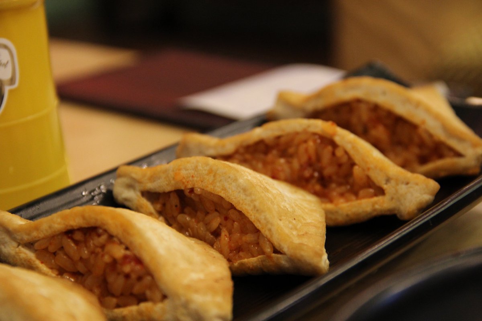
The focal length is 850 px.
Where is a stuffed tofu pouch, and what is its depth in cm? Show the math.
Pixel: (323, 168)
Edge pixels: (184, 135), (433, 199)
Size in pixels = √((433 − 184)² + (199 − 135)²) = 257 px
Real size ≈ 8.0 cm
Depth = focal length × real size / size in pixels = 850 × 8.0 / 257 = 26.5 cm
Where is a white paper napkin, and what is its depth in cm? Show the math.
Pixel: (260, 89)
Edge pixels: (183, 106), (342, 70)
Size in pixels = √((342 − 183)² + (106 − 70)²) = 163 px
Real size ≈ 7.6 cm
Depth = focal length × real size / size in pixels = 850 × 7.6 / 163 = 39.6 cm
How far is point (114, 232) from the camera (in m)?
0.21
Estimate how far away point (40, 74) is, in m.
0.25
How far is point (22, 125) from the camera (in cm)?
24.7
